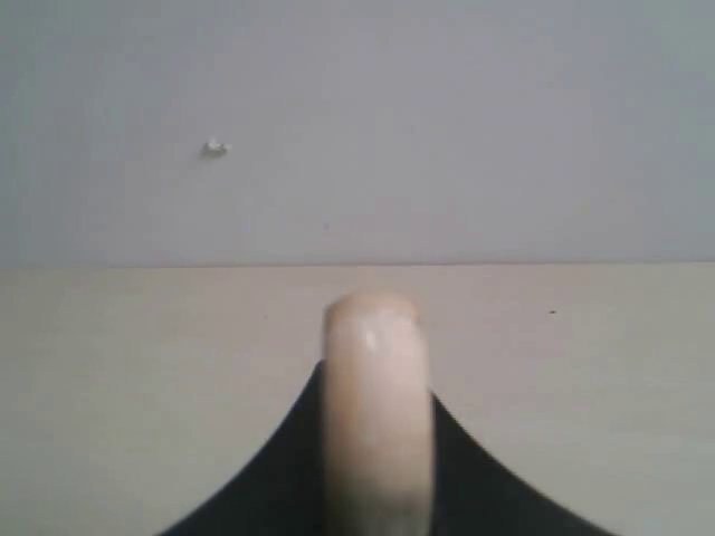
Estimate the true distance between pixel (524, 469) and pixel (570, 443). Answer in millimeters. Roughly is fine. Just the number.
30
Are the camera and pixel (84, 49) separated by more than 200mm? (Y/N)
Y.
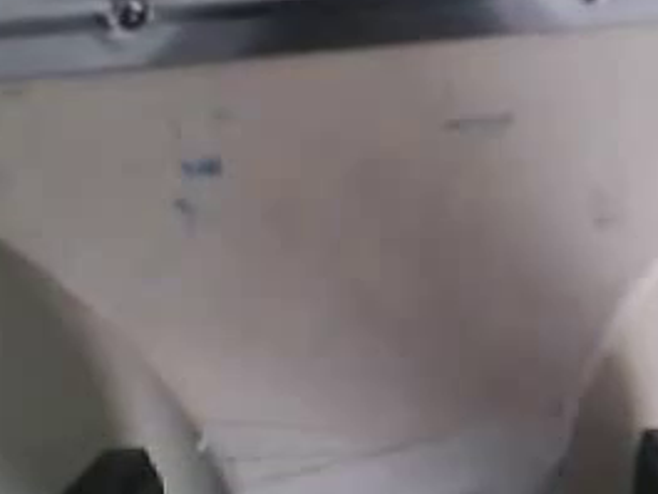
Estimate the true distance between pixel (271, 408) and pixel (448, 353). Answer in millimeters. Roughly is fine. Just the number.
18
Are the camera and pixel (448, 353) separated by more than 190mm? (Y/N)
N.
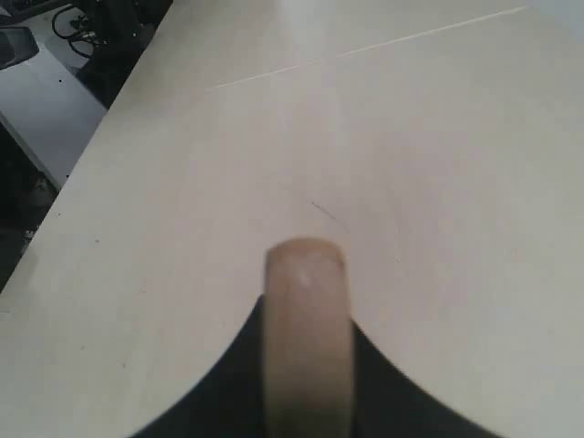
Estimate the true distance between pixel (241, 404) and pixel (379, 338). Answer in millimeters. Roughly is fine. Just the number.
275
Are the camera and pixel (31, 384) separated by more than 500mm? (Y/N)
N.
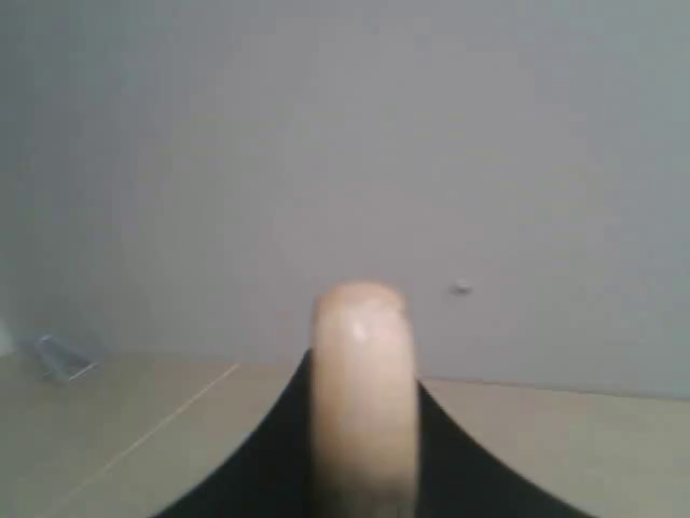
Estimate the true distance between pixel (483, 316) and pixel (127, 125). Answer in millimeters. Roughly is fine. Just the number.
585
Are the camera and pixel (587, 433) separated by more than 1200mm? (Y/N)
N.
